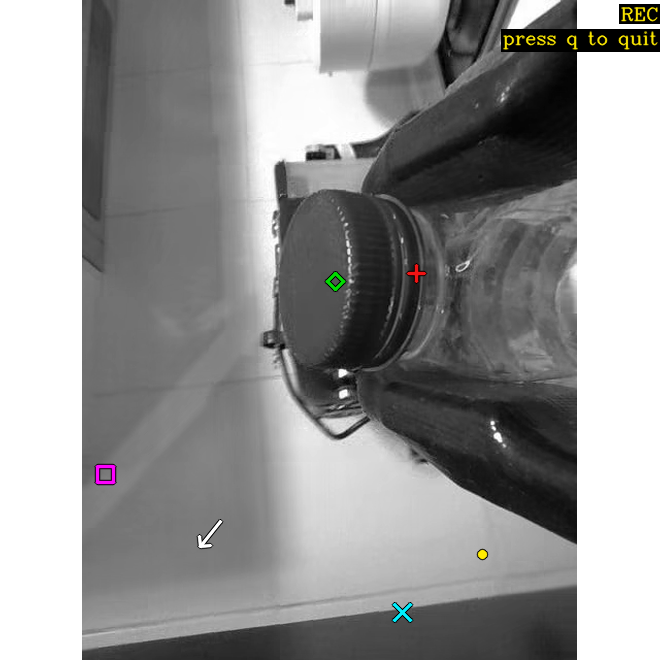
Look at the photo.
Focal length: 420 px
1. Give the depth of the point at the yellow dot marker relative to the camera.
51.2 centimetres
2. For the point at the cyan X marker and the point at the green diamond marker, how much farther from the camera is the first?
41.5 centimetres
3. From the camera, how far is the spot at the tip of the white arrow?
51.0 centimetres
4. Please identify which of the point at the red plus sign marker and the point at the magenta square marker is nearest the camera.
The point at the red plus sign marker
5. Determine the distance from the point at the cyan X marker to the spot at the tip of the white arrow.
25.1 centimetres
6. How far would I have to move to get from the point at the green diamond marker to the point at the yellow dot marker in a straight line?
56.2 centimetres
